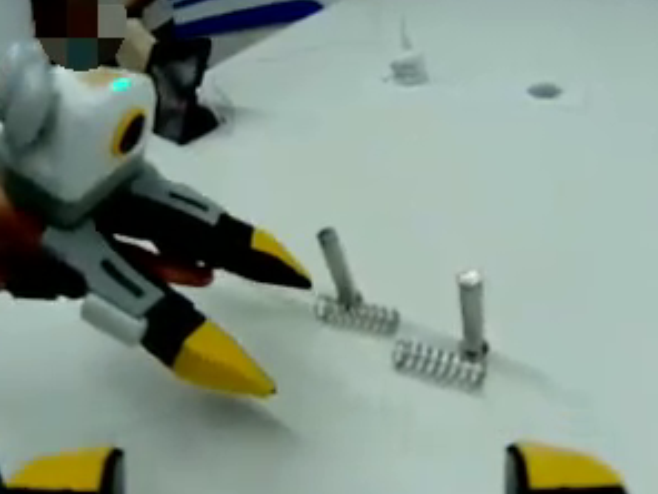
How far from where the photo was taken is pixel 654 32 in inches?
20.69

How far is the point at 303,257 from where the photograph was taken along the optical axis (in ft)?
1.13

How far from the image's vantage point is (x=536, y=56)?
1.724ft

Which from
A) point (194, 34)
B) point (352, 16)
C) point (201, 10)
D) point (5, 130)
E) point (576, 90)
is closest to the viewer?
point (5, 130)

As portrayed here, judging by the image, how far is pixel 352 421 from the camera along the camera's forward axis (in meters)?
0.23

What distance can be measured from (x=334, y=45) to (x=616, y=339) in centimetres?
69.9

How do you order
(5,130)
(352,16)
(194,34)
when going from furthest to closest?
(194,34), (352,16), (5,130)

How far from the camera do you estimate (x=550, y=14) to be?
66.5 centimetres

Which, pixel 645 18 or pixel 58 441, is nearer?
pixel 58 441

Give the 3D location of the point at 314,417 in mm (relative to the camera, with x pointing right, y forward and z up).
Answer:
(-7, 237, -91)

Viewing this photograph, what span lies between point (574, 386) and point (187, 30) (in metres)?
4.05

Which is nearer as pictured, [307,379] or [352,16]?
[307,379]

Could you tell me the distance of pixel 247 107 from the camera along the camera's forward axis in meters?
0.64

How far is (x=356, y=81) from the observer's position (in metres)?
0.60

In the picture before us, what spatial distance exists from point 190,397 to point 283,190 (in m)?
0.22

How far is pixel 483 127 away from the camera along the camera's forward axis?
420mm

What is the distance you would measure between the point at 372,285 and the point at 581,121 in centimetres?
26.9

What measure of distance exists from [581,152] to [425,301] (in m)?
0.20

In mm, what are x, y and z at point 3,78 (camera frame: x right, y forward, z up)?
(-135, 150, 69)

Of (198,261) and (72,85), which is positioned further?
(198,261)

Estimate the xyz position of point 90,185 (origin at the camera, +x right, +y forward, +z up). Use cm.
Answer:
(-10.8, 19.1, 2.7)

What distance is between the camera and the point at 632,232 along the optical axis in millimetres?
268

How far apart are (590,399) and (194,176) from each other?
445 mm
